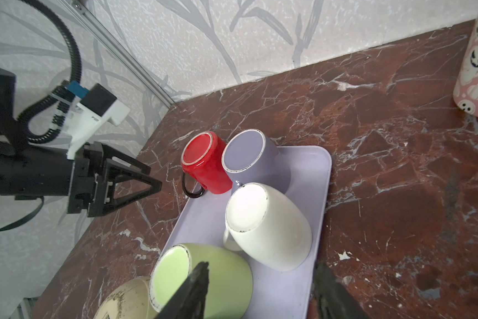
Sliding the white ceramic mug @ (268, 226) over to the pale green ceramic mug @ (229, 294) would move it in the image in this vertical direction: down.
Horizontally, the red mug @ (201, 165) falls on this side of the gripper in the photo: left
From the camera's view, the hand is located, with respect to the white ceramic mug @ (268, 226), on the left.
